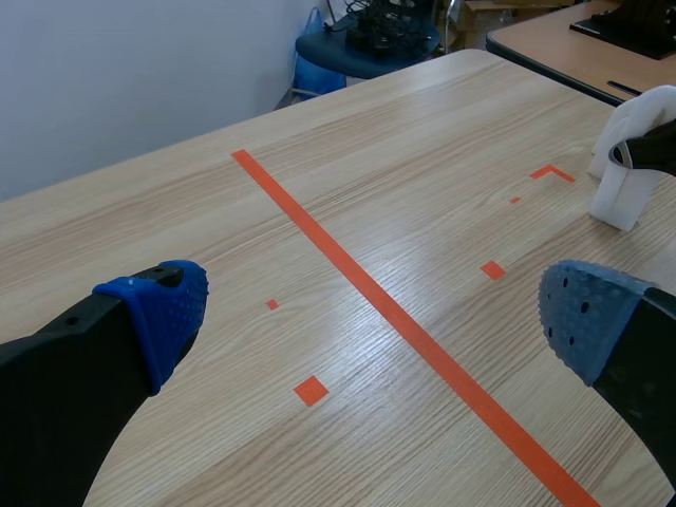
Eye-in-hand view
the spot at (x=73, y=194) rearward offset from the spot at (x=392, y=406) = 0.143 m
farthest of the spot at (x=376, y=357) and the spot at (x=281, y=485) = The spot at (x=376, y=357)
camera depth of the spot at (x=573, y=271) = 0.099 m
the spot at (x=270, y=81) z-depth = 1.659 m
